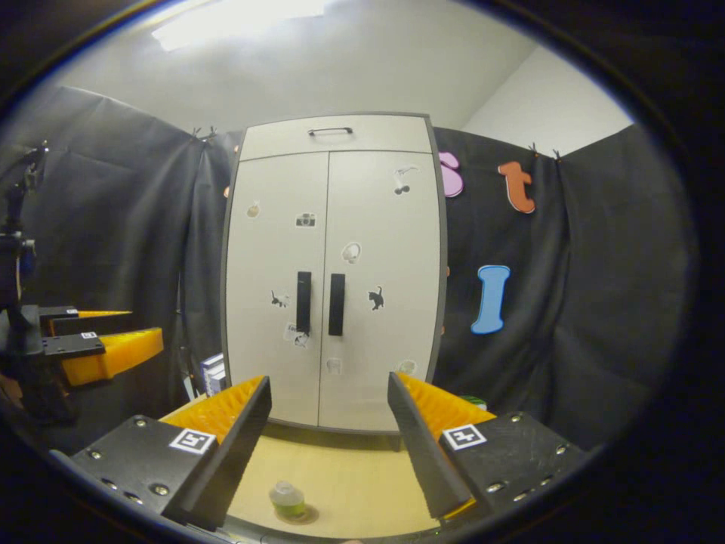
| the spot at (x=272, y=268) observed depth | 20.2 in |
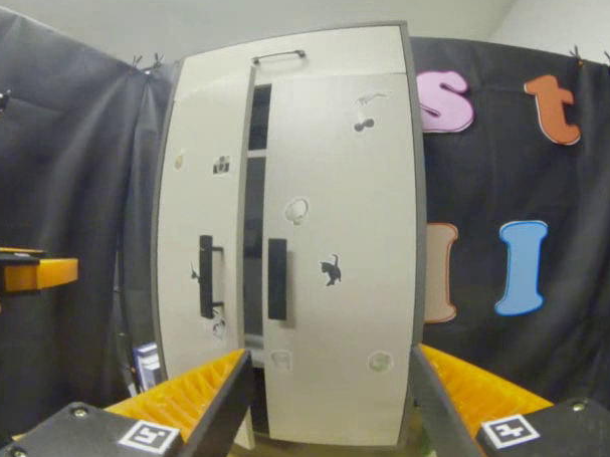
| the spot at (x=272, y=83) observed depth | 22.5 in |
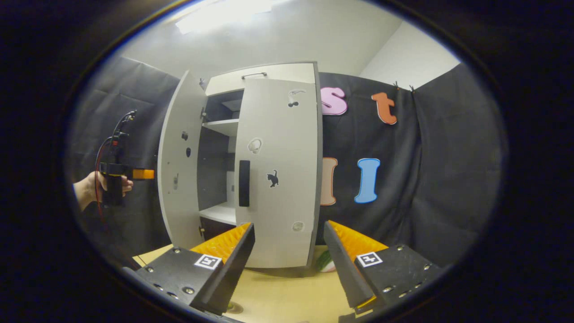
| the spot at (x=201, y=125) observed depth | 20.3 in |
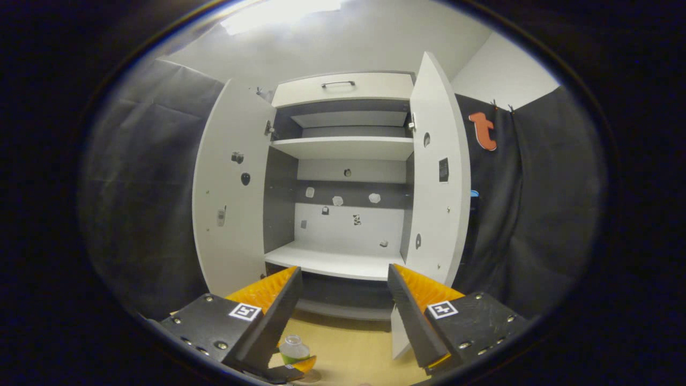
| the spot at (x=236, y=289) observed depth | 13.5 in |
